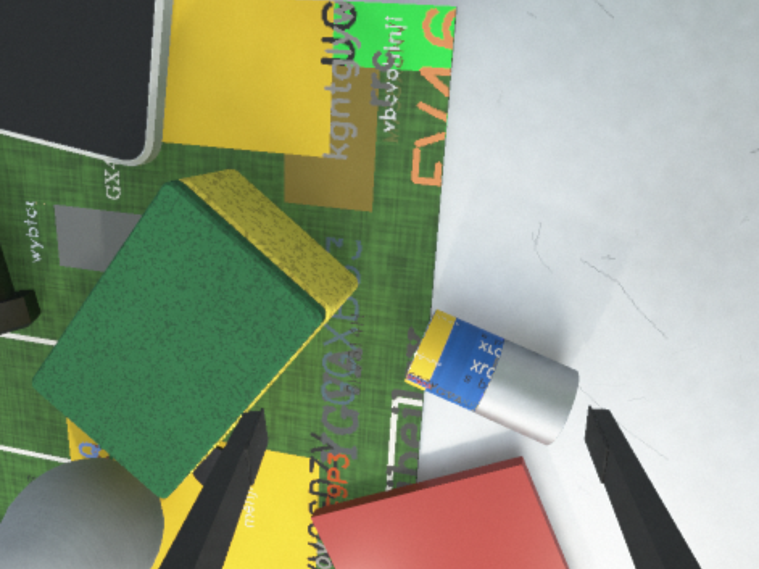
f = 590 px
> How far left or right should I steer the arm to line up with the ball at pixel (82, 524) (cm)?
left 11.8 cm
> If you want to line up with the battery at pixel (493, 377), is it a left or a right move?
right
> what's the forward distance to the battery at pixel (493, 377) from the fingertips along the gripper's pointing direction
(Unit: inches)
1.4 in
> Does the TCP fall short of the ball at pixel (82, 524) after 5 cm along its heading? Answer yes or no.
no
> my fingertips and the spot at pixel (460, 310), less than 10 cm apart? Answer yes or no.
yes
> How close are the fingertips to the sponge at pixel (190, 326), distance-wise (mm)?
82 mm
